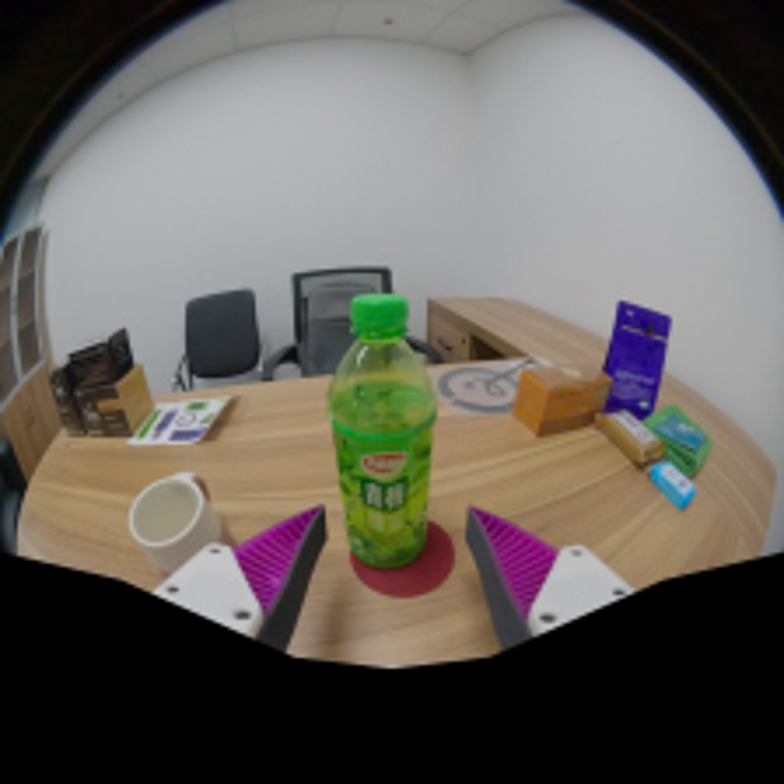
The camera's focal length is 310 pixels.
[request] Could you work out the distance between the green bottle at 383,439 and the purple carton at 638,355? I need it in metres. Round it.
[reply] approximately 0.47 m
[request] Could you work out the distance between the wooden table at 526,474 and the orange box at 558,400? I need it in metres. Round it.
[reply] approximately 0.11 m
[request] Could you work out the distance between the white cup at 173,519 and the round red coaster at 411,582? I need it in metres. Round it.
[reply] approximately 0.21 m
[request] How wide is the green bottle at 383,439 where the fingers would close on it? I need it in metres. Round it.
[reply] approximately 0.05 m
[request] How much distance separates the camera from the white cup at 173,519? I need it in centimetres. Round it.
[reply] approximately 19 cm
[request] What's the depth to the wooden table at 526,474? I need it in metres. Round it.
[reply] approximately 0.32 m
